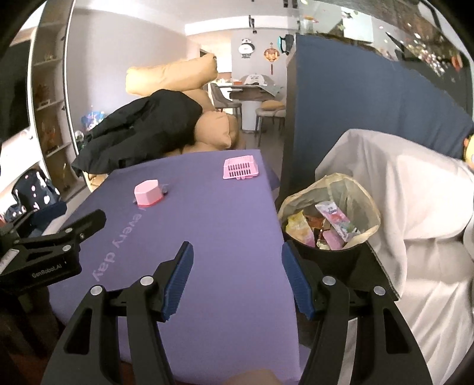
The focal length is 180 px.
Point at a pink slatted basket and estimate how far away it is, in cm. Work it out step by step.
Pixel: (242, 167)
Edge pixels: (223, 170), (257, 165)
Size in pixels = √((257 - 223)² + (170 - 165)²) = 34 px
Actual size ≈ 7.7 cm
Depth = focal length · actual size / size in pixels = 180 · 7.7 / 34 = 40.8 cm
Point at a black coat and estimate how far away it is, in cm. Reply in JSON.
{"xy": [157, 125], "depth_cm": 70.3}
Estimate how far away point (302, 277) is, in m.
0.078
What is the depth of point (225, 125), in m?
0.661
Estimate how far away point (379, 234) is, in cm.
28.4
